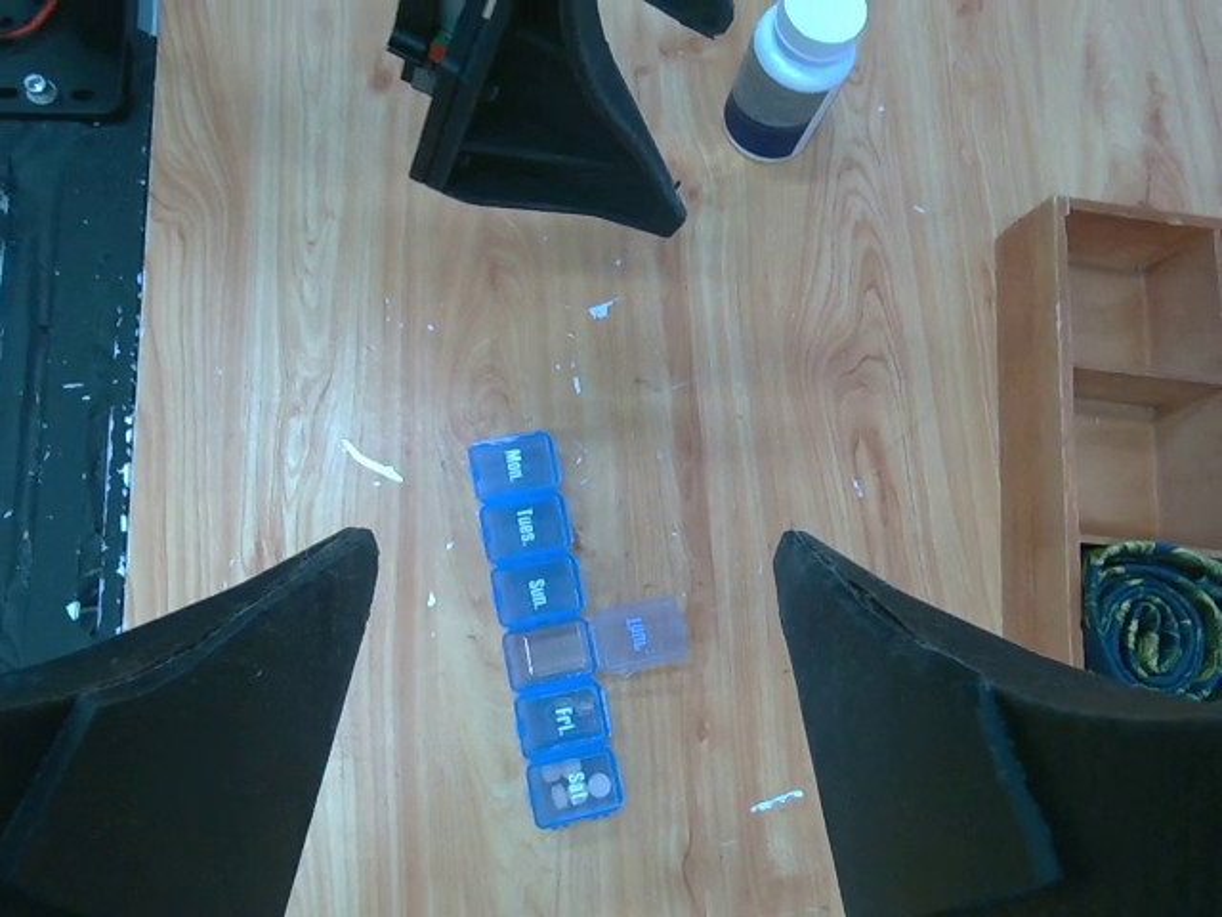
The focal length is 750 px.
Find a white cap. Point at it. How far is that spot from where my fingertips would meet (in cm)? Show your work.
Where the fingertips would meet: at (573, 551), depth ≈ 14.9 cm
White cap: at (821, 29), depth ≈ 32.6 cm
Ahead = object depth − fingertip depth = 32.6 − 14.9 = 17.7 cm
Right of the fingertips ≈ 10.2 cm
Down from the fingertips ≈ -20.7 cm
Straight-line distance = √(ahead² + right² + down²) = √(17.7² + 10.2² + (-20.7)²) = 29.1 cm
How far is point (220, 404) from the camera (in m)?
0.353
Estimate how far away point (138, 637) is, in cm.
9.3
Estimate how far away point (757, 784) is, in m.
0.345
